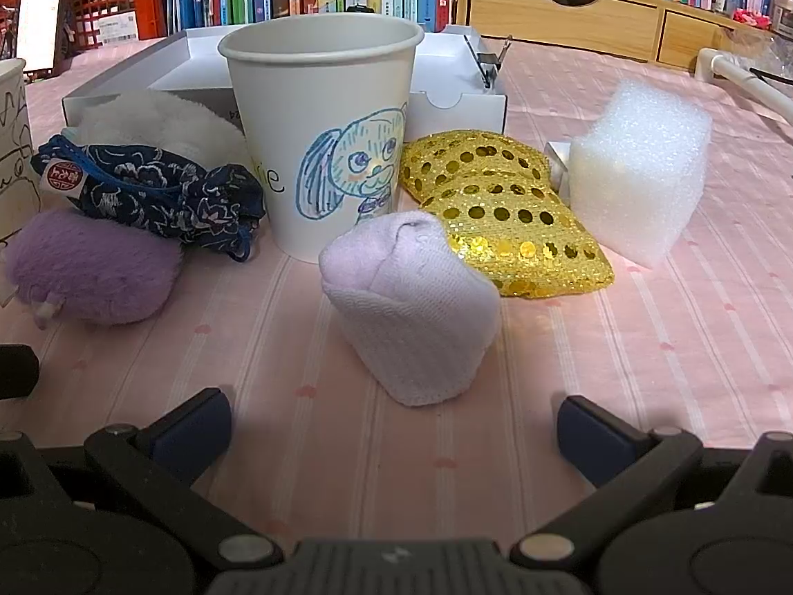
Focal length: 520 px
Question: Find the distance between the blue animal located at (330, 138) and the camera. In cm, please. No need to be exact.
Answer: approx. 17 centimeters

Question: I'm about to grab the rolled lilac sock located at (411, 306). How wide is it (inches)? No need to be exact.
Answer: approx. 2 inches

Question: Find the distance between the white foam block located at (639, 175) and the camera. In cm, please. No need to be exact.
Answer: approx. 18 centimeters

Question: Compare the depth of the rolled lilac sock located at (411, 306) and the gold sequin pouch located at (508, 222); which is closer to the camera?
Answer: the rolled lilac sock

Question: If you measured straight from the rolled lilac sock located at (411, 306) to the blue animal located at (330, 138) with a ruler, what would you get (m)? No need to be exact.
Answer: approx. 0.07 meters

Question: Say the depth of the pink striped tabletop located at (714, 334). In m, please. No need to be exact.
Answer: approx. 0.18 meters

